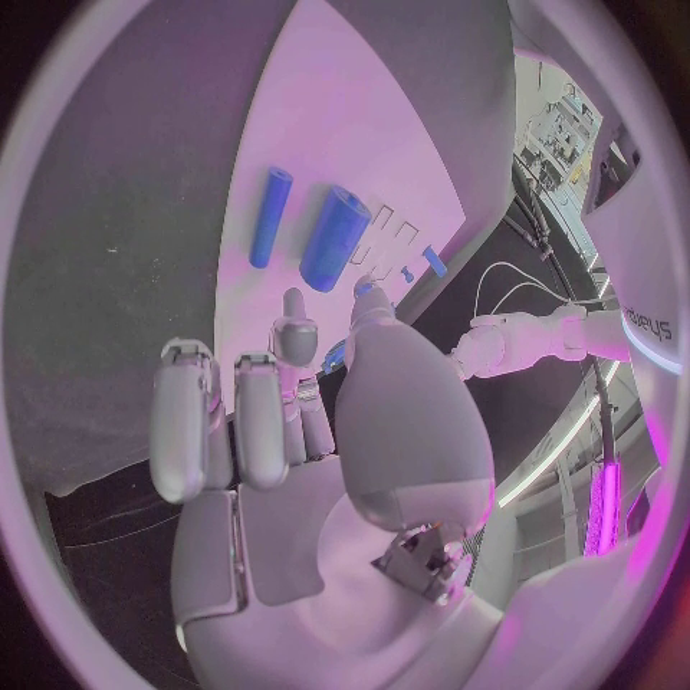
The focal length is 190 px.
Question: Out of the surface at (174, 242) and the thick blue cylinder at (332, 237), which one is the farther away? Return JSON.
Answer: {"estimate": "thick blue cylinder at (332, 237)"}

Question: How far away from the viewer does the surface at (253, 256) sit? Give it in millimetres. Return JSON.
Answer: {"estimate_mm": 111}

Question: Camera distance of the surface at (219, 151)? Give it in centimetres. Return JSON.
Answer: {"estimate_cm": 6.7}

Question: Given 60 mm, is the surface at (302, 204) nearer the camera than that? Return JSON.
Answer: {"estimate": false}

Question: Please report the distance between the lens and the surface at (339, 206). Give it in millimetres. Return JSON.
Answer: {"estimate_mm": 112}

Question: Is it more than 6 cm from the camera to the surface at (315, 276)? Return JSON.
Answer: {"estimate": true}

